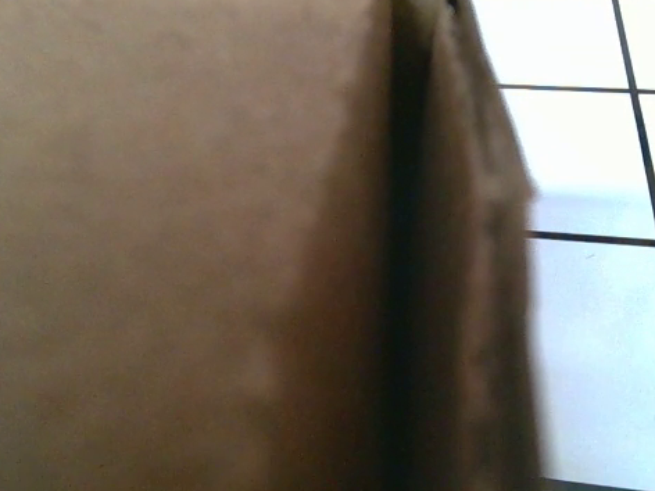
Query: Distance from camera to the spot at (x=523, y=90) minus distance to the spot at (x=621, y=483): what is it (inches)? Number only.
Result: 4.9
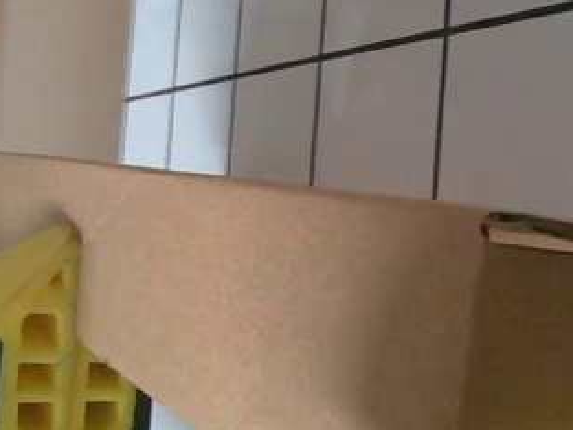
Query: Distance from camera to the spot at (x=540, y=6) minus distance to the spot at (x=78, y=226): what is it (inches)? Number only.
Result: 2.2
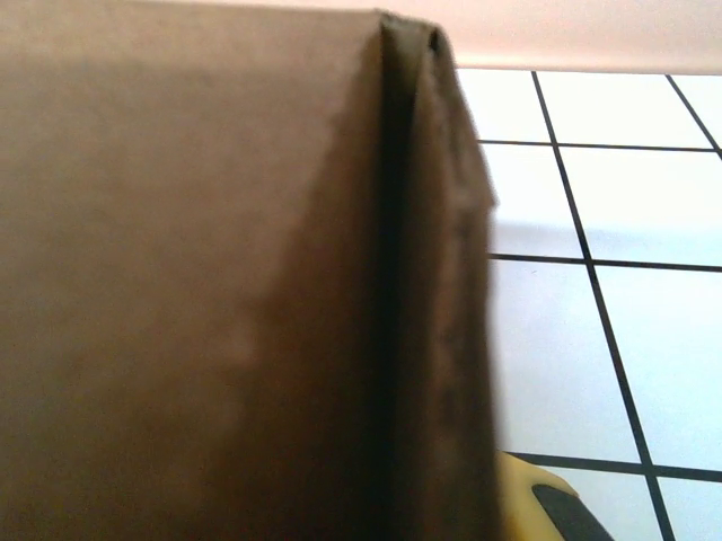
Query: Distance from camera to the spot at (x=507, y=234) minus distance to the spot at (x=566, y=358): what is it (inches)? Number only.
Result: 1.8
